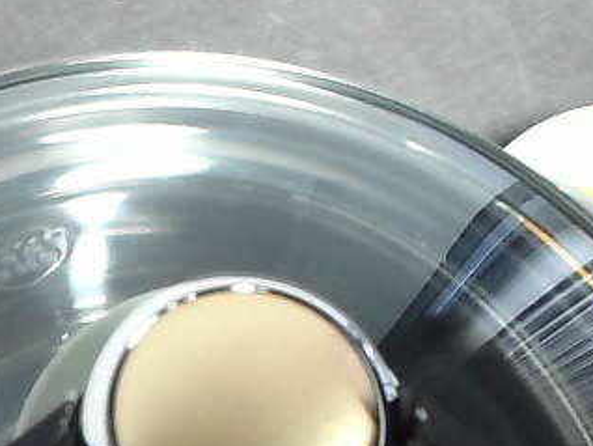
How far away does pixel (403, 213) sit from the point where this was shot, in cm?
19.7 cm
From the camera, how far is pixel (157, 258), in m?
0.197 m
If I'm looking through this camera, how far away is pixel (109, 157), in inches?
7.7 in
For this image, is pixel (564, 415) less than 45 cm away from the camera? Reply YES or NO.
YES
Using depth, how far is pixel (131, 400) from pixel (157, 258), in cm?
9.2 cm
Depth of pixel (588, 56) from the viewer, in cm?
43.3 cm
